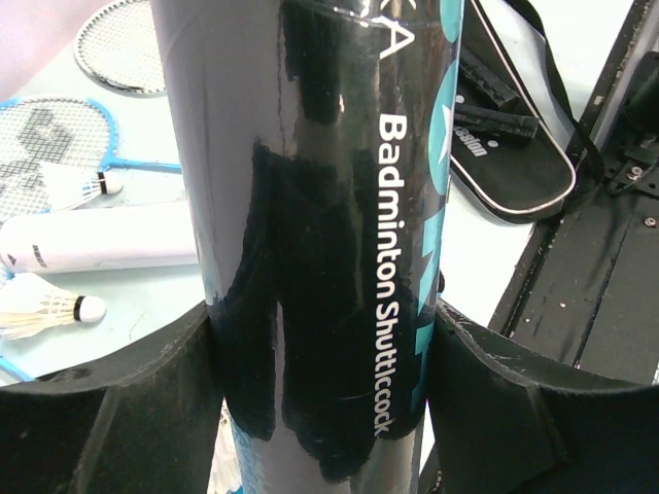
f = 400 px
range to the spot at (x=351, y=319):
9.0 centimetres
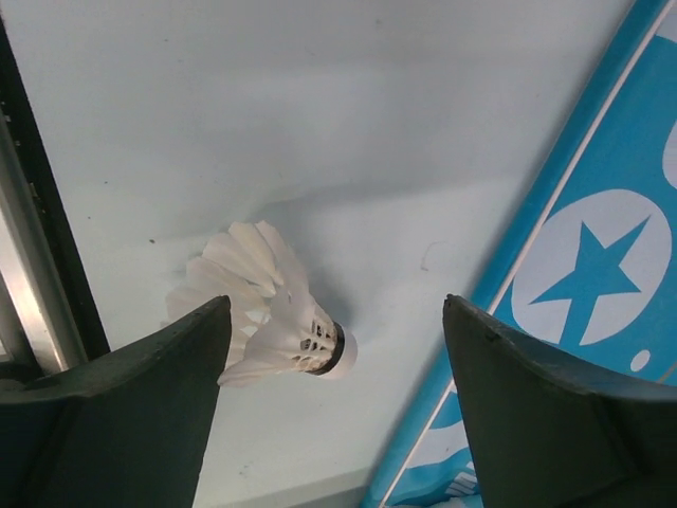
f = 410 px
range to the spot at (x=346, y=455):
24.3 centimetres
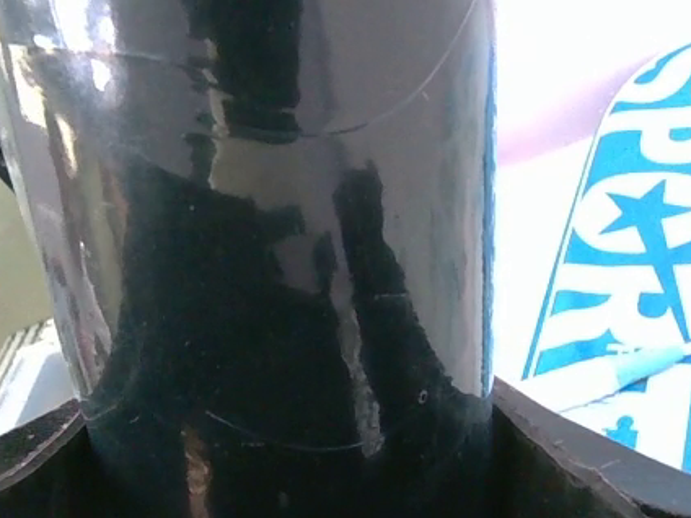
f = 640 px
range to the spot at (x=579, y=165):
61.9 centimetres
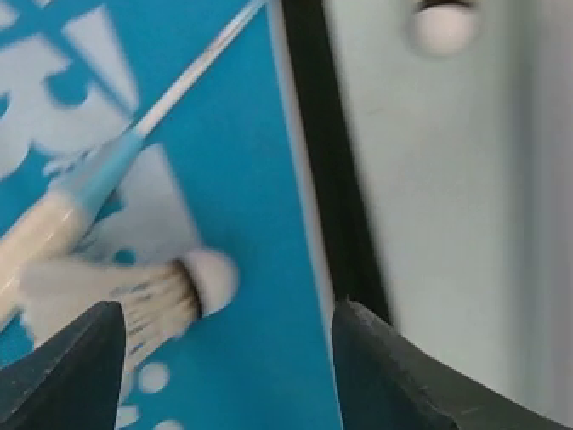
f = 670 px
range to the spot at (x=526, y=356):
27.7 centimetres
